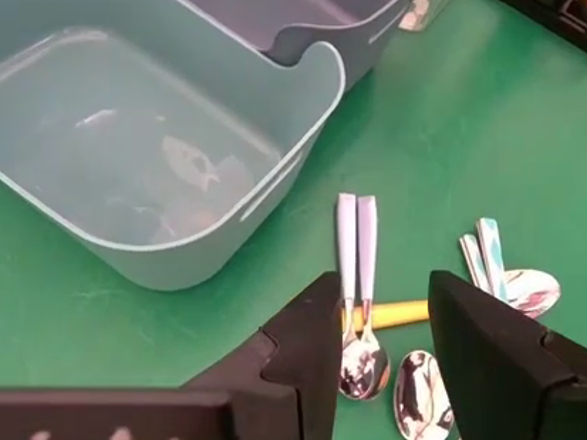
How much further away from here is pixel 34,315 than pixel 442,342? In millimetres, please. Roughly 214 millimetres.
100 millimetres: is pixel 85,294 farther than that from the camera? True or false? true
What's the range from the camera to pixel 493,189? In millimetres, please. 397 millimetres.
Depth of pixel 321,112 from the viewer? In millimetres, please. Approximately 292 millimetres.
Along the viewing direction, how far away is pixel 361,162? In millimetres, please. About 392 millimetres from the camera.
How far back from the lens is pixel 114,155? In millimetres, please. It's about 361 millimetres away.
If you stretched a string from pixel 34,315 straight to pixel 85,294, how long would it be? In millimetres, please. ~31 millimetres
